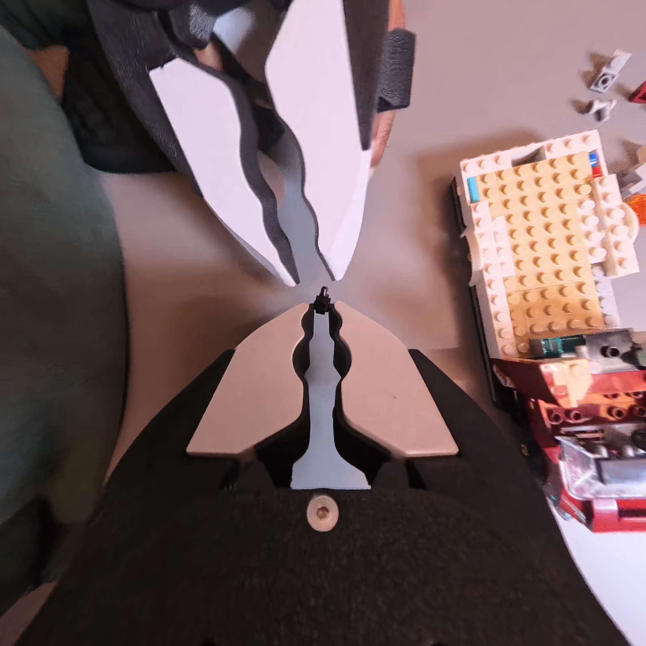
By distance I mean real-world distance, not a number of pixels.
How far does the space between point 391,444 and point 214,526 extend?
0.132 feet

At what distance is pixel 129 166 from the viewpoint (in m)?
0.202

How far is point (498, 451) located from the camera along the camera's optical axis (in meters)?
0.064

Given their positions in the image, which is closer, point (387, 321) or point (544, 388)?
point (544, 388)

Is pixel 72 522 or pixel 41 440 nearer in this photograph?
pixel 41 440

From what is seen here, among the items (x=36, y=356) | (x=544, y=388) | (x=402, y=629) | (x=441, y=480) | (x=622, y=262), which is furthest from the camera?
(x=36, y=356)

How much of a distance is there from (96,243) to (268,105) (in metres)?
0.148

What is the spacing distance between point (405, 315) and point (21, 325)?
0.700 feet

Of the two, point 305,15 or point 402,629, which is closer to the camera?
point 402,629

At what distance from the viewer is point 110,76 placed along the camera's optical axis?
19.5 cm

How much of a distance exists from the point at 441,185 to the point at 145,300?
21.8 centimetres

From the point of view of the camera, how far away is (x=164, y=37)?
8.7 cm

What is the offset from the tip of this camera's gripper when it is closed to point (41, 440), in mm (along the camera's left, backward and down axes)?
(158, -8, 74)

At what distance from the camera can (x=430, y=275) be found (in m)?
0.163

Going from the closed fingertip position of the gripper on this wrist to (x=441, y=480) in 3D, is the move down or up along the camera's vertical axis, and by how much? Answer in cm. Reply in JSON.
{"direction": "down", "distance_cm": 4.2}

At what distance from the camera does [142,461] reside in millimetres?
62

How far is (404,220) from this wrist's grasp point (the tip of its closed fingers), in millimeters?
79

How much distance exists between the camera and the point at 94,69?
7.79 inches

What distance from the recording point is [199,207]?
0.646 feet

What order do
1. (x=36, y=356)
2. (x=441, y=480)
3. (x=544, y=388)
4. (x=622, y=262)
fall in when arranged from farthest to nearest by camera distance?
(x=36, y=356) > (x=622, y=262) > (x=544, y=388) > (x=441, y=480)

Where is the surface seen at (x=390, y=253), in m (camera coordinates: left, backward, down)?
(-0.042, -0.169, -0.043)

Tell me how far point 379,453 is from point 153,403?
18.6 centimetres

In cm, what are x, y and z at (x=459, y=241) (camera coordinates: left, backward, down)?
(-8.1, -16.1, -4.9)

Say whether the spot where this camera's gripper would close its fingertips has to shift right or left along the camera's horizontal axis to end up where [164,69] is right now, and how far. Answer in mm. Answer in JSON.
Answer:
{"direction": "left", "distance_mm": 53}

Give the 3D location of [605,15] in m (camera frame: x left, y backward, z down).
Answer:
(-0.161, -0.154, -0.175)

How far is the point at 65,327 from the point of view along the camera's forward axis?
0.539ft

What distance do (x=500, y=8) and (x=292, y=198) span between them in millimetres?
169
